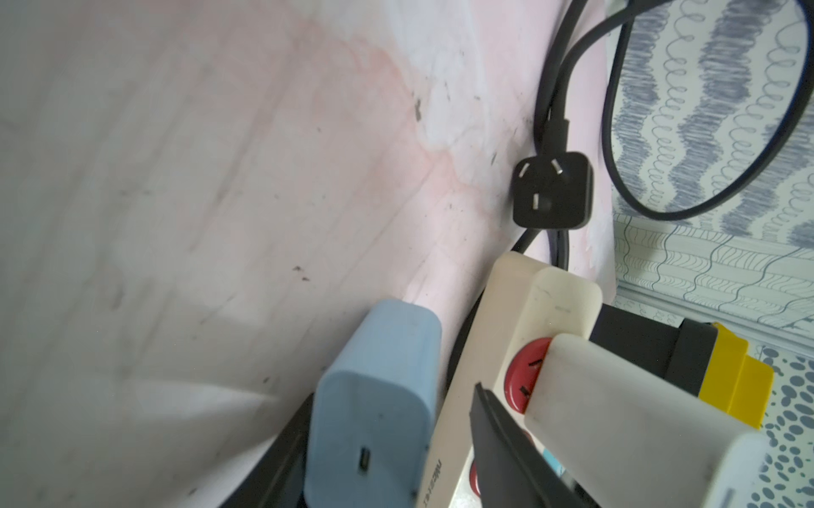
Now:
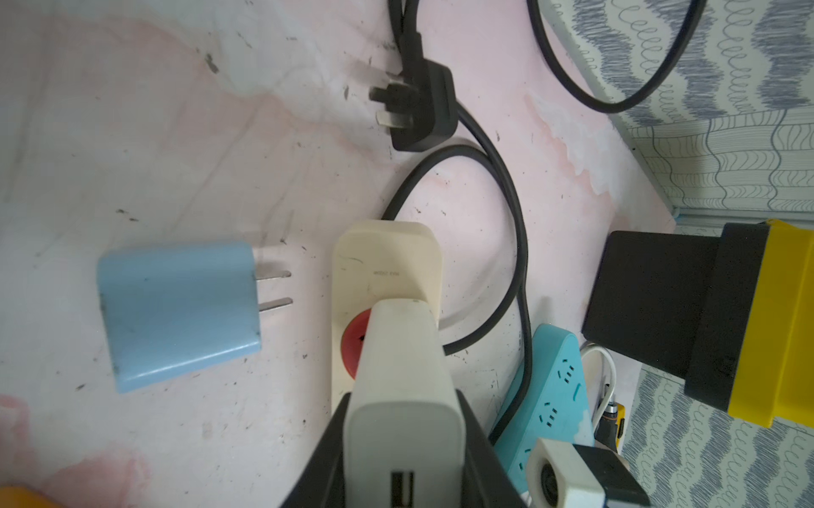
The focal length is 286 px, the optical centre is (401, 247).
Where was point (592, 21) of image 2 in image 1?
[629, 125]
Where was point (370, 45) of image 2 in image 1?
[519, 116]
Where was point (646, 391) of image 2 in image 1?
hidden
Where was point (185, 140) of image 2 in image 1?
[374, 189]
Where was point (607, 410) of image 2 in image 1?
hidden
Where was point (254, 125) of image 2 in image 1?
[427, 182]
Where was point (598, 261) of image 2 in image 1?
hidden
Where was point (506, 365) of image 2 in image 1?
hidden
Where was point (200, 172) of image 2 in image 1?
[375, 227]
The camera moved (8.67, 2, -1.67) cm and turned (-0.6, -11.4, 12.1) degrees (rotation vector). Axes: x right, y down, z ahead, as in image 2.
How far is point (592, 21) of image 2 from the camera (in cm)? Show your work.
Same point in image 1: (629, 125)
Lens distortion: small, but non-square pixels can throw off triangulation
Depth ≈ 26.6 cm
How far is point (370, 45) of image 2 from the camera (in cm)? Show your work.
Same point in image 1: (519, 116)
Lens distortion: small, but non-square pixels can throw off triangulation
Depth ≈ 14.4 cm
